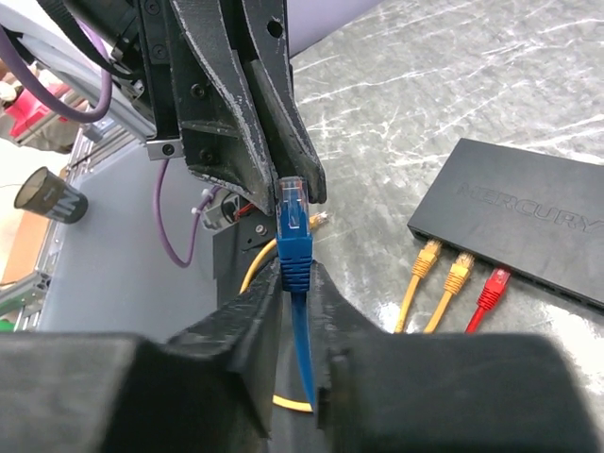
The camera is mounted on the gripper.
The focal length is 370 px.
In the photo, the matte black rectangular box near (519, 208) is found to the right of the gripper.
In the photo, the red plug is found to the right of the gripper.
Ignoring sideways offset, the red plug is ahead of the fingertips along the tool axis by 0.058 meters.
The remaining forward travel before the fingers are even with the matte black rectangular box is 0.113 meters.
